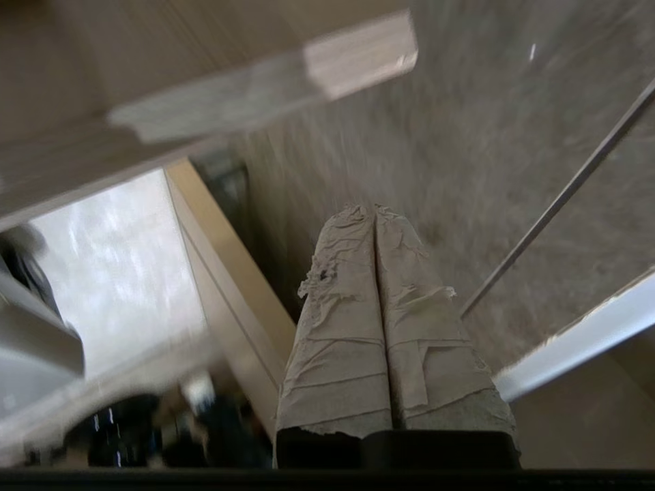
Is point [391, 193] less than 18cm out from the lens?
no
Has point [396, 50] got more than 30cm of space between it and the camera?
no
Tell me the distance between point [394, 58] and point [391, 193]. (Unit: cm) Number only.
22.8
